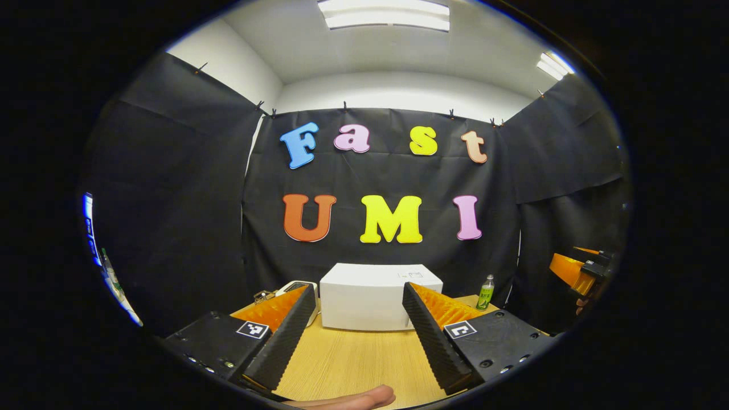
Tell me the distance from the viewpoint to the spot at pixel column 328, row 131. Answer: 1.095 m
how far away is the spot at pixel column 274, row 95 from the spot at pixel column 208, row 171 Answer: 1.565 m
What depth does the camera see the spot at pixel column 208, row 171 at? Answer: 0.722 m
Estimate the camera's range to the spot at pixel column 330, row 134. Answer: 1.091 m
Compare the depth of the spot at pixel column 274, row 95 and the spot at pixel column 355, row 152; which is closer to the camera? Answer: the spot at pixel column 355, row 152
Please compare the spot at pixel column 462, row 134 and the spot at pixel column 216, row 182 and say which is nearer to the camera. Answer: the spot at pixel column 216, row 182
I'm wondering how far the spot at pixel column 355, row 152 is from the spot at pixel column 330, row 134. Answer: 0.234 m
